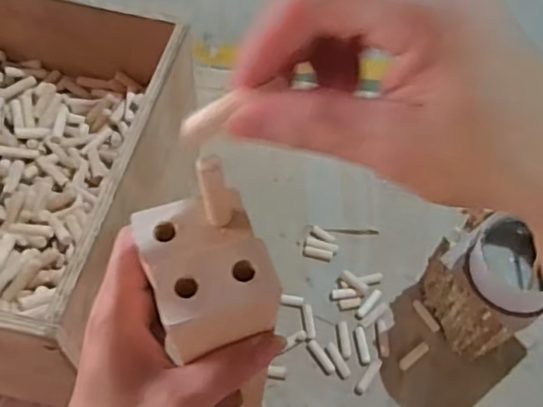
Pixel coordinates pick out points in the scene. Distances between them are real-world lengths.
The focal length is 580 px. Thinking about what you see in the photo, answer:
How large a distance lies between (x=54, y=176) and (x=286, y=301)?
27.9 cm

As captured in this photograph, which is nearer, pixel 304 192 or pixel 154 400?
pixel 154 400

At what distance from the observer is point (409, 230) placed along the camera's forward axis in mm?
722

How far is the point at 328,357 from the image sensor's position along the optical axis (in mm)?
627

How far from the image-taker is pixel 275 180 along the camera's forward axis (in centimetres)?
75.2

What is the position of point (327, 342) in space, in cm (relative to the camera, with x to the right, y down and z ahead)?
(6.2, 15.3, 63.7)

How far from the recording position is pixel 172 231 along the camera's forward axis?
0.25 m

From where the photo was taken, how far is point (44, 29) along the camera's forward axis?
0.59 meters

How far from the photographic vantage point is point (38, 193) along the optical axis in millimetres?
545

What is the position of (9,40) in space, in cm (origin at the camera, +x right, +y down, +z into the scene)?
(-27.3, -17.0, 61.9)

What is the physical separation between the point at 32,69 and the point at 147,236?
1.536 feet

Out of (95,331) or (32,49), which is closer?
(95,331)

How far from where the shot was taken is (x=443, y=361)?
2.044 feet

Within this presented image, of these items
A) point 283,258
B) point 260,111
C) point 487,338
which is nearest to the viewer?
point 260,111

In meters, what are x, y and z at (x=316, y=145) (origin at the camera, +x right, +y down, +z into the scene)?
(0.014, -0.018, 0.180)

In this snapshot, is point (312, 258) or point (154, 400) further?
point (312, 258)

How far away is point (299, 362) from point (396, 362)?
0.11 m

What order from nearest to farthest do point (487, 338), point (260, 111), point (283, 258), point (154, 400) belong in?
point (260, 111) → point (154, 400) → point (487, 338) → point (283, 258)

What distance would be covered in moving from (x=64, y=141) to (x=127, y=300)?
390 millimetres

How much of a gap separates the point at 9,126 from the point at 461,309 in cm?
50.3

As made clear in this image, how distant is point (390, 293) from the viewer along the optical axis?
0.68 meters

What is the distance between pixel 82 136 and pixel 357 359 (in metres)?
0.38

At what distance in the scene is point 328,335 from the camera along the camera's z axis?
0.64 meters
